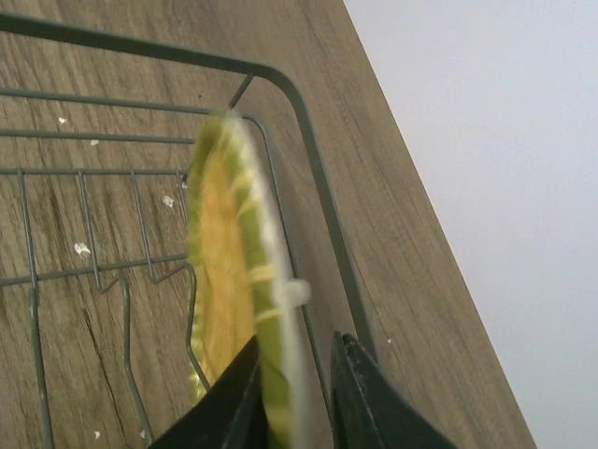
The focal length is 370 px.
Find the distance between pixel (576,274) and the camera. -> approx. 37.0 cm
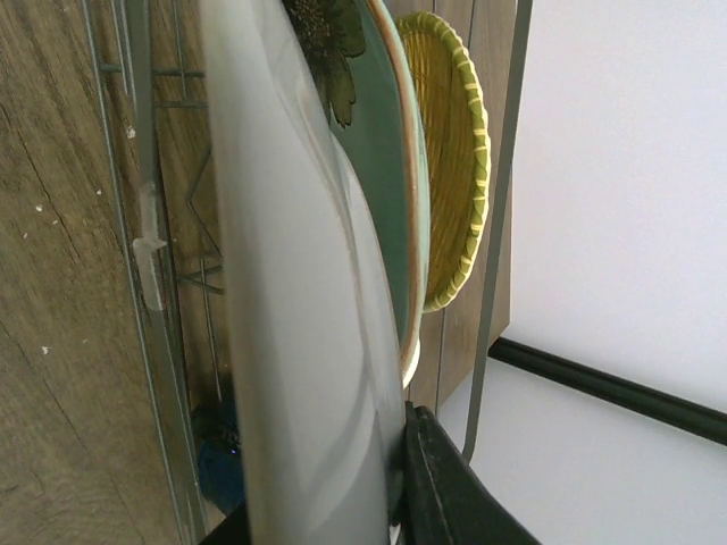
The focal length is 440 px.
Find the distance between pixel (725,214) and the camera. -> approx. 47.6 cm
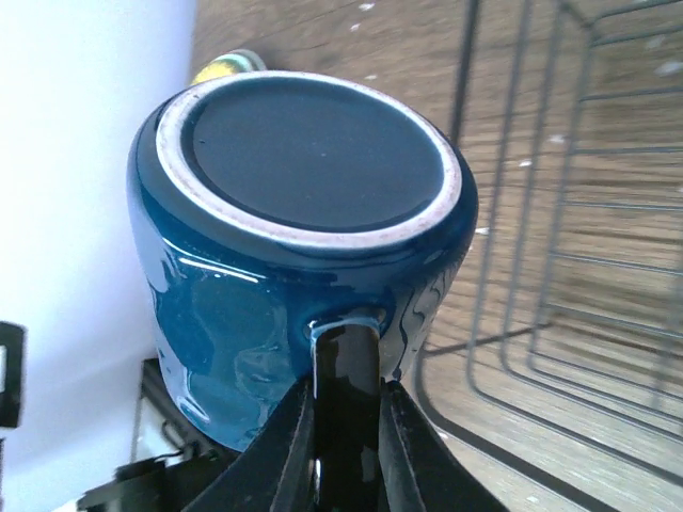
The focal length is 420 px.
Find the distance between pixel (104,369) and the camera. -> approx. 71.0 cm
